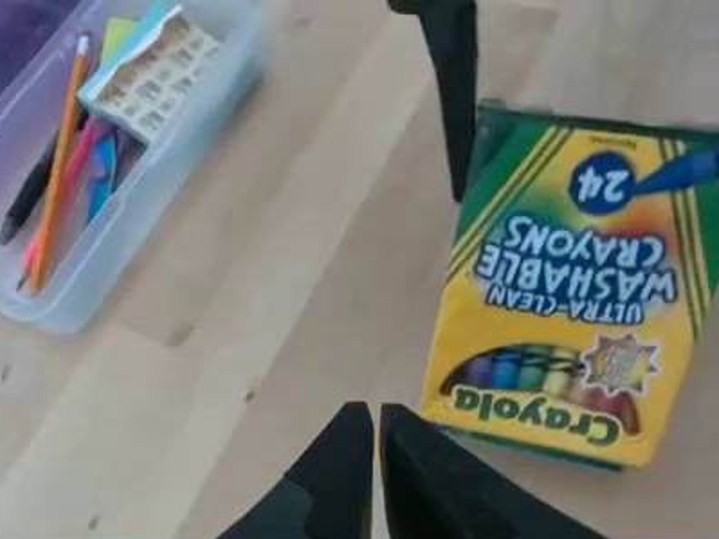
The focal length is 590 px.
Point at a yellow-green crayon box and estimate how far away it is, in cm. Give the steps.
Position in the image: (604, 208)
Opposite edges: (559, 453), (627, 125)
Size in the image = √((627 − 559)² + (453 − 125)²) = 335 px
True size ≈ 9.8 cm
Distance from the camera = focal length × true size / size in the image = 590 × 9.8 / 335 = 17.3 cm
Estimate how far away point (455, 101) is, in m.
0.167
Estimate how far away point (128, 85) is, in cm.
33.4
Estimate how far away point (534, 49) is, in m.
0.304
